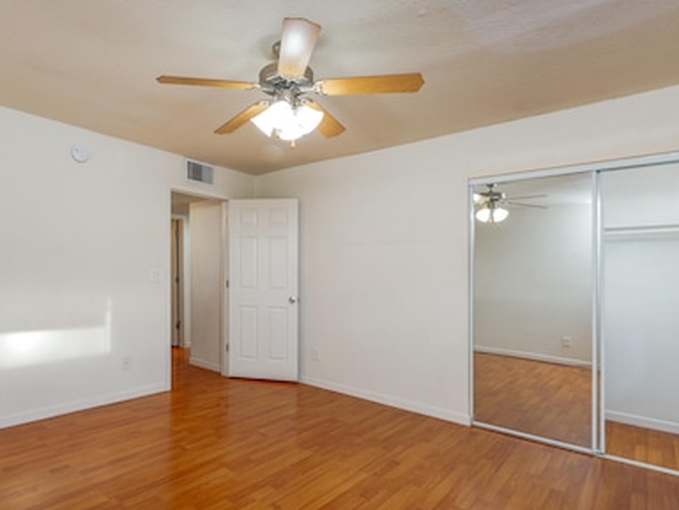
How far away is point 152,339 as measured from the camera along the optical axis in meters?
3.83

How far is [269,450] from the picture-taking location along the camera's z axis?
2.74 m

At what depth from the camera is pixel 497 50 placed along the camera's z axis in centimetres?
243

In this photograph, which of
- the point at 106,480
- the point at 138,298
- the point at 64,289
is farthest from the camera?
the point at 138,298

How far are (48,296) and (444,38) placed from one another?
335 cm

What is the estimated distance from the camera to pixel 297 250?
15.3 ft

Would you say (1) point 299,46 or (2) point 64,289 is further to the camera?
(2) point 64,289

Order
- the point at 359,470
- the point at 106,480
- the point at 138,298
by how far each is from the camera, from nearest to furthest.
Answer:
the point at 106,480, the point at 359,470, the point at 138,298

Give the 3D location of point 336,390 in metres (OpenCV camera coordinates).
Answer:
(-0.08, 1.44, 4.31)

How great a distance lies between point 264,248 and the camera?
4621 millimetres

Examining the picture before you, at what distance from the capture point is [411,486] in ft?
8.11

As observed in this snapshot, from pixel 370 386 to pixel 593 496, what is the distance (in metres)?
1.93

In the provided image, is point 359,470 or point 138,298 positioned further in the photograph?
point 138,298

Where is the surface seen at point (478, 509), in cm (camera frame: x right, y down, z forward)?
(70, 136, 229)

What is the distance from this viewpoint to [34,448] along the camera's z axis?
242 cm

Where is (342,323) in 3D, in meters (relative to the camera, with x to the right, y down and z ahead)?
(-0.03, 0.73, 4.36)

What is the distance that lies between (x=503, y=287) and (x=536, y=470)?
1370 millimetres

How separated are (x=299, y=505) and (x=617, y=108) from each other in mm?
3282

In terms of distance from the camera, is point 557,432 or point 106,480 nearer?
point 106,480

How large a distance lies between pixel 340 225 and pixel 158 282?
1988 mm

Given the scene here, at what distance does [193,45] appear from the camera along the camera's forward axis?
2.09 m

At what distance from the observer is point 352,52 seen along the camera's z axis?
231 cm

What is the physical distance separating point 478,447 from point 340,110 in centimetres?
265
